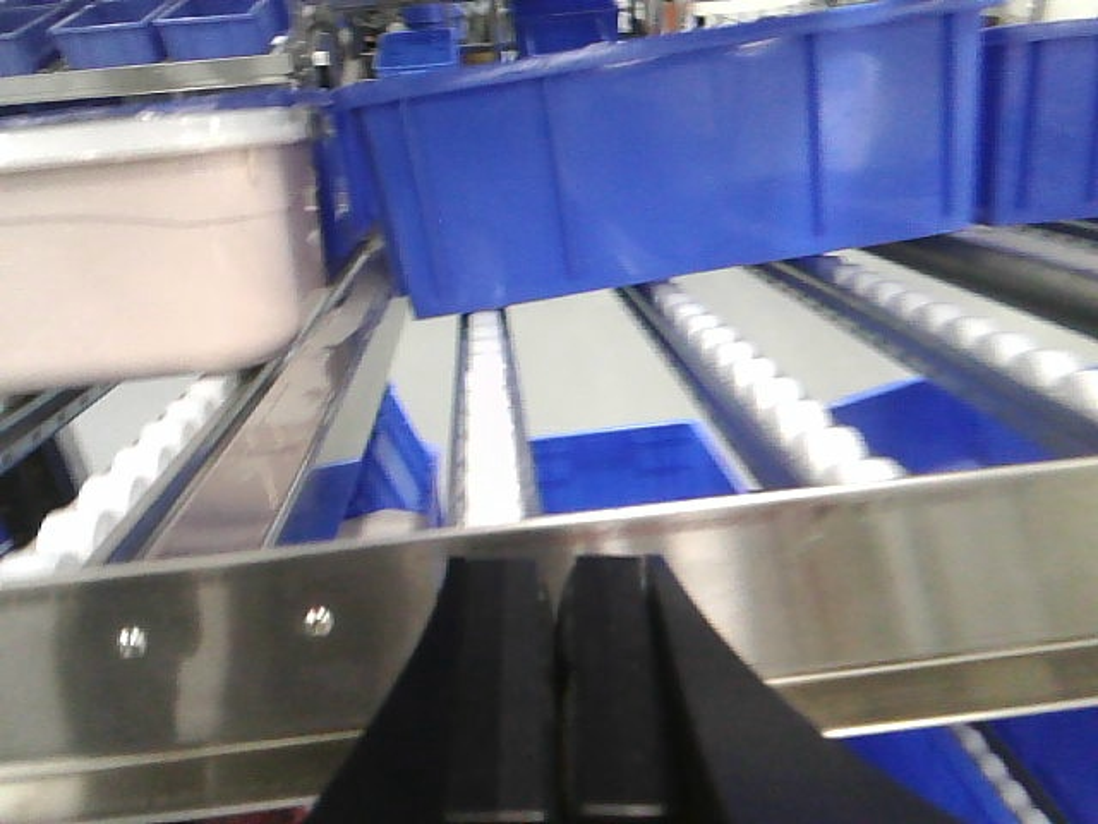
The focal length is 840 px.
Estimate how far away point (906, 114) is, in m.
0.609
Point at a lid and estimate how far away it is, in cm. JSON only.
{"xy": [146, 136], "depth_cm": 44.9}
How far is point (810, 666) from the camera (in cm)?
28.5
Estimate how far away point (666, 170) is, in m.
0.607
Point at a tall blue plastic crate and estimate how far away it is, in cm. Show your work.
Location: (649, 158)
Endpoints: (382, 202), (975, 105)
Span in the image = sqrt((975 - 382)**2 + (202 - 105)**2) = 601 px
Physical span ~ 43.1 cm
Depth = focal length * physical span / span in the image = 840 * 43.1 / 601 = 60.2 cm
